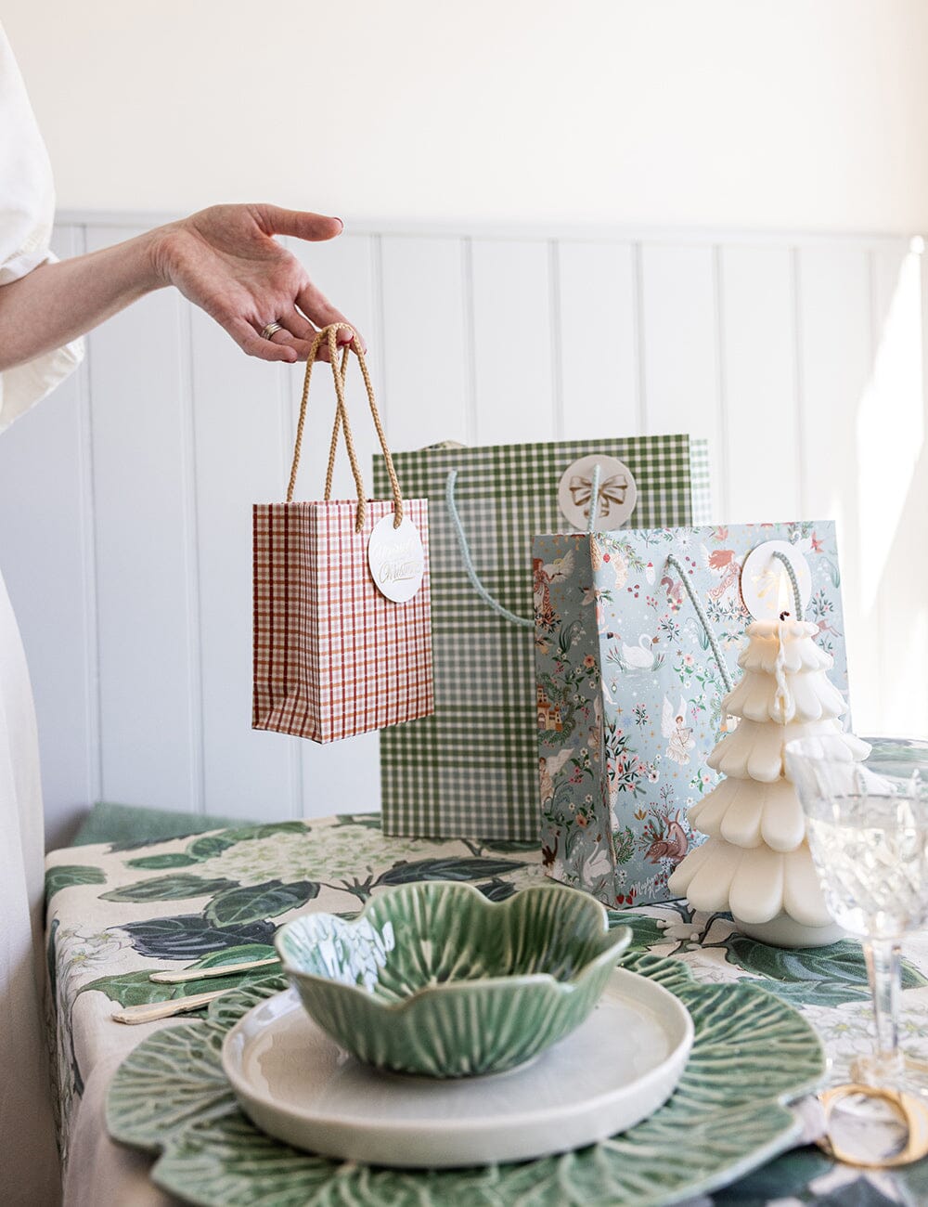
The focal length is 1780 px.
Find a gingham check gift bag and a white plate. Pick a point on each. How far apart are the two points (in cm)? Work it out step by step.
Gingham check gift bag: at (342, 599), depth ≈ 105.5 cm
White plate: at (465, 1106), depth ≈ 76.8 cm
Offset in the image plane ≈ 23.1 cm
Depth offset = 105.5 - 76.8 = 28.7 cm
Total distance = √(offset in the image plane² + depth offset²) = √(23.1² + 28.7²) = 36.8 cm
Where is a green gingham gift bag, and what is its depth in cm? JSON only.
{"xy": [497, 612], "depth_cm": 123.3}
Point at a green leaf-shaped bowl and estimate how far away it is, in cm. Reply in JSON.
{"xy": [454, 974], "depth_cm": 87.8}
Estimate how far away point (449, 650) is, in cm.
125.3
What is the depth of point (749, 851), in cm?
97.9
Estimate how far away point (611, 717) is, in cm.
107.0
